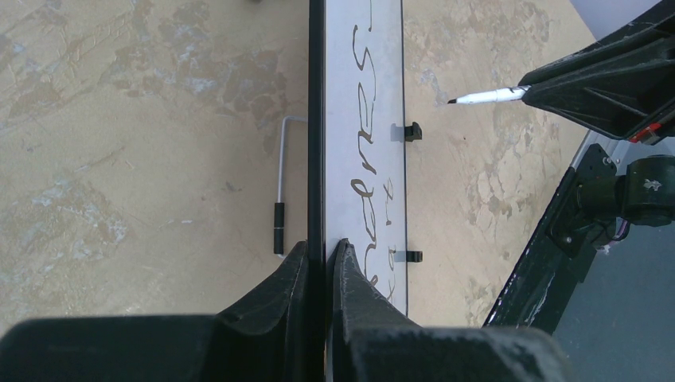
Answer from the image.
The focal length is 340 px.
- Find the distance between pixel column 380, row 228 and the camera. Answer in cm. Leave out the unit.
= 22.4
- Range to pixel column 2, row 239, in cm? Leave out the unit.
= 27.8
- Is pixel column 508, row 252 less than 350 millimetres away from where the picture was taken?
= no
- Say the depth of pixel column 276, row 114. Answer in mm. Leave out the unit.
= 374
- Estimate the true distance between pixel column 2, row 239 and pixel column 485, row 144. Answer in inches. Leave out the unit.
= 21.3
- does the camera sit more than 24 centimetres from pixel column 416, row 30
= yes
